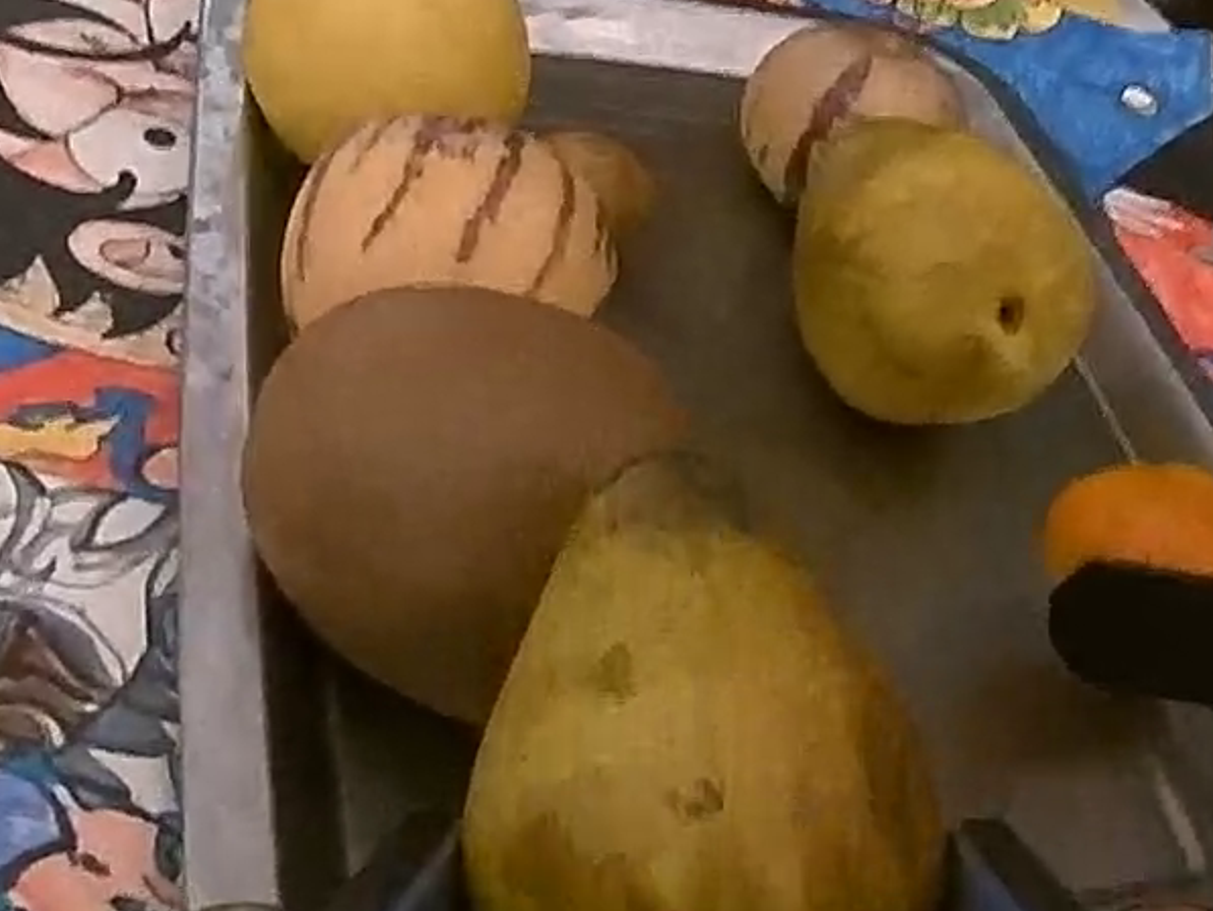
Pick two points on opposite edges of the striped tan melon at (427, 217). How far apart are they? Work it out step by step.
Actual size ≈ 5.0 cm
Edge pixels: (286, 225), (605, 209)
Size in the image = √((605 - 286)² + (225 - 209)²) = 319 px
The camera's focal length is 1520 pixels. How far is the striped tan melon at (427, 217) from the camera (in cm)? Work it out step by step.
Distance from the camera = focal length · actual size / size in the image = 1520 · 5.0 / 319 = 23.8 cm
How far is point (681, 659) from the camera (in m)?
0.13
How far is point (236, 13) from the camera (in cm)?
31.3
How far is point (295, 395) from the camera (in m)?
0.19
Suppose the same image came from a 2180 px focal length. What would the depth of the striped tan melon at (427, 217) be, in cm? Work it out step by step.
Distance from the camera = focal length · actual size / size in the image = 2180 · 5.0 / 319 = 34.2 cm
